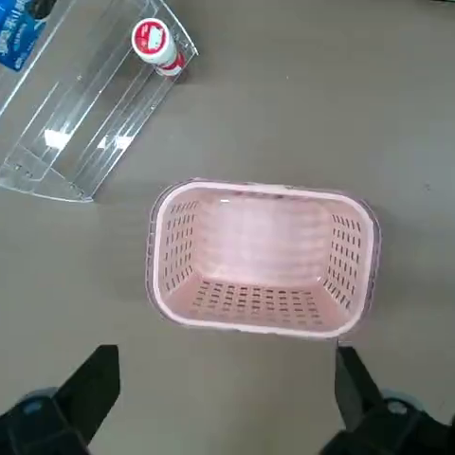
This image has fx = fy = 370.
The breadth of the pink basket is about 0.199 m.
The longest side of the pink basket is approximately 0.299 m.
